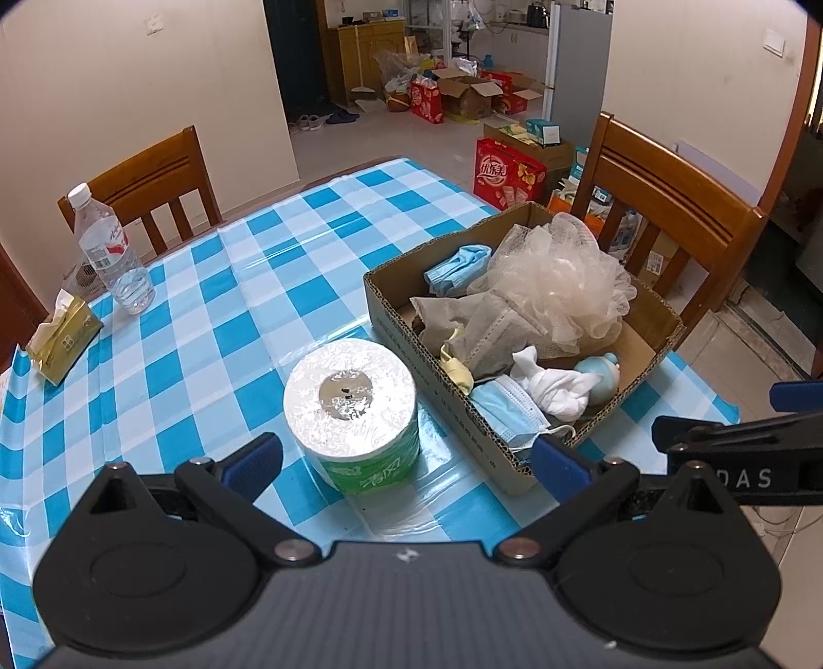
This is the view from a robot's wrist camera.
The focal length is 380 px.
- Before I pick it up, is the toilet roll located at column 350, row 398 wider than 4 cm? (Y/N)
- Y
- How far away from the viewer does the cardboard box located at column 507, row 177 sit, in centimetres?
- 170.5 cm
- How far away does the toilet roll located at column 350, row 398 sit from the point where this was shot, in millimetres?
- 269 mm
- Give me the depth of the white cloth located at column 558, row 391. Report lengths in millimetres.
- 304 mm
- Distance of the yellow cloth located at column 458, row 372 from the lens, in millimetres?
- 333 mm
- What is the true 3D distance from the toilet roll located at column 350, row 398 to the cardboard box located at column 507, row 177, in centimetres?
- 175.9 cm
